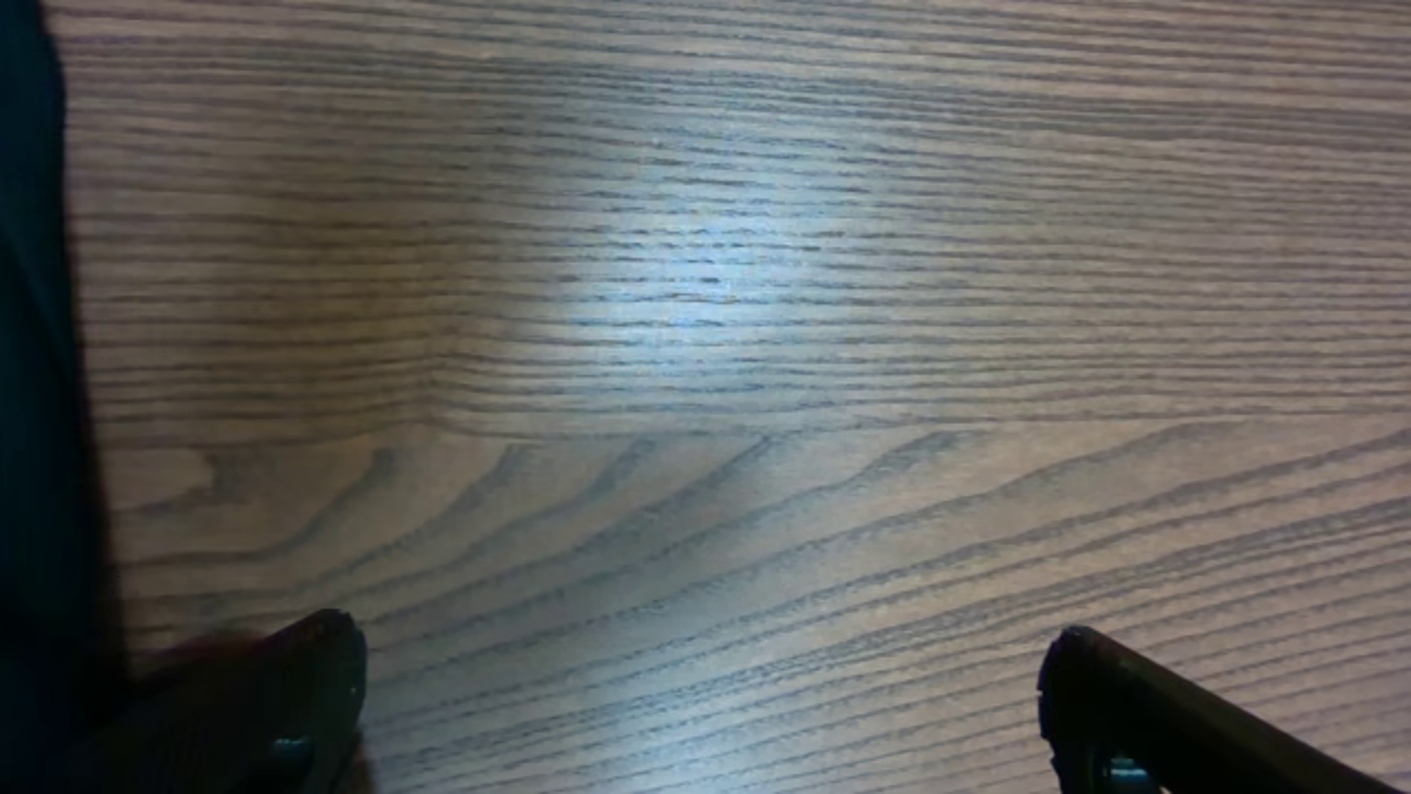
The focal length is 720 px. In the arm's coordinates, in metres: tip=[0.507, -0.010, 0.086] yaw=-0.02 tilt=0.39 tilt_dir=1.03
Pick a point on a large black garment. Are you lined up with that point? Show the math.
Large black garment: at (56, 671)
Spot straight below the gripper: (632, 490)
Error right in the picture: about -0.119 m
Error up in the picture: about -0.029 m
Picture right, in the arm's axes = (cos(yaw), sin(yaw)) = (cos(-0.02), sin(-0.02)) = (1.000, -0.020)
Picture up, in the arm's axes = (-sin(yaw), cos(yaw)) = (0.020, 1.000)
Move = error right * picture right + error up * picture up = -0.119 * (1.000, -0.020) + (-0.029) * (0.020, 1.000) = (-0.120, -0.027) m
Goal = tip + move = (0.507, -0.010) + (-0.120, -0.027) = (0.387, -0.037) m
Length of the move = sqrt((-0.120)^2 + (-0.027)^2) = 0.123 m
Lined up (within 0.02 m)? 0.123 >= 0.02, so no
